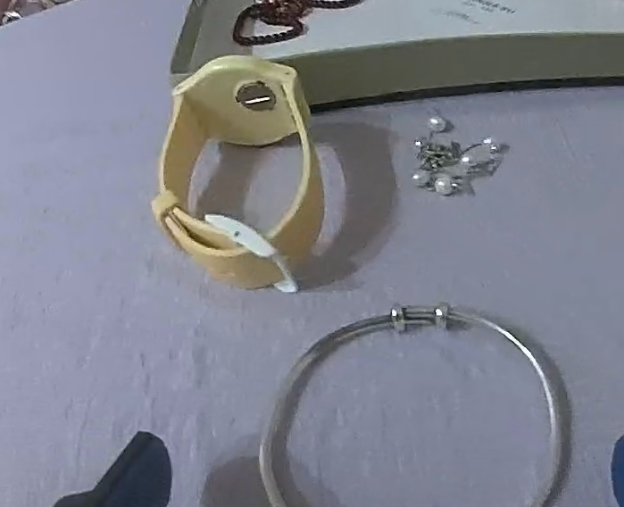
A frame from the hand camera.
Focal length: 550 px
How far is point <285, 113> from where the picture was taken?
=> 188 millimetres
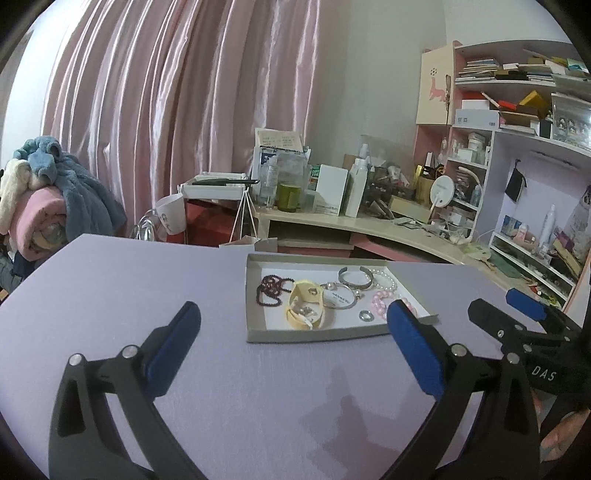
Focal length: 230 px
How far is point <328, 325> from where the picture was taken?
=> 298 millimetres
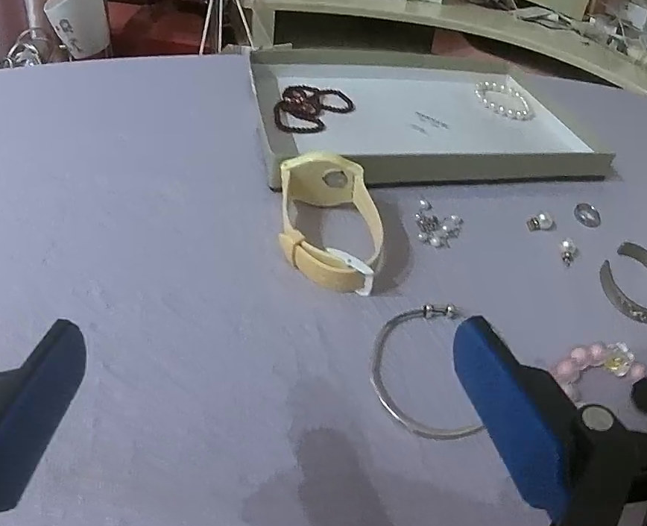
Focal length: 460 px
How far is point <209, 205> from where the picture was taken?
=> 271 millimetres
